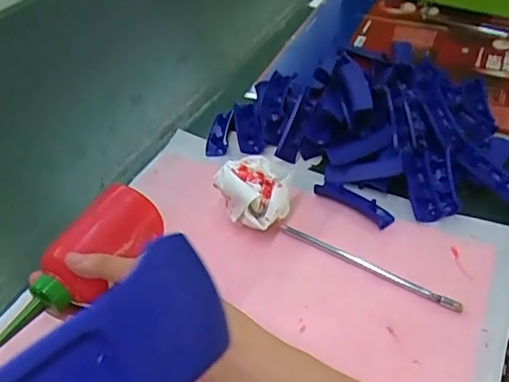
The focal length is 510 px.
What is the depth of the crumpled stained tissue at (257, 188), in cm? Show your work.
Edge pixels: (212, 183), (290, 182)
Actual size: about 7.7 cm
Size in pixels = sqrt((290 - 212)^2 + (183 - 182)^2) = 78 px
Depth = focal length * actual size / size in pixels = 510 * 7.7 / 78 = 50.3 cm
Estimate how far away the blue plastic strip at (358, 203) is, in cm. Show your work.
Edge pixels: (315, 184), (390, 224)
Actual size: about 8.8 cm
Size in pixels = sqrt((390 - 315)^2 + (224 - 184)^2) = 85 px
Depth = focal length * actual size / size in pixels = 510 * 8.8 / 85 = 52.8 cm
